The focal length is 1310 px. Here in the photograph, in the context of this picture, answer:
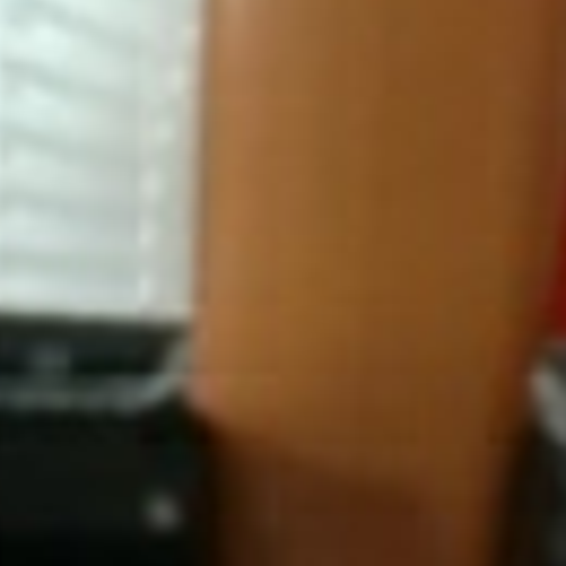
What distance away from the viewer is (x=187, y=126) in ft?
0.577

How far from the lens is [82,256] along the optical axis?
0.603 feet

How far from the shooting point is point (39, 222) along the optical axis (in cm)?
18.4

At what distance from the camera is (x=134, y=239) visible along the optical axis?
0.596 ft

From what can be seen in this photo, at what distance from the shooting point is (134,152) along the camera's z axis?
178 millimetres

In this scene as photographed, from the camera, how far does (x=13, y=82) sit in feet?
0.590

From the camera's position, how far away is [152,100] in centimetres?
17.6
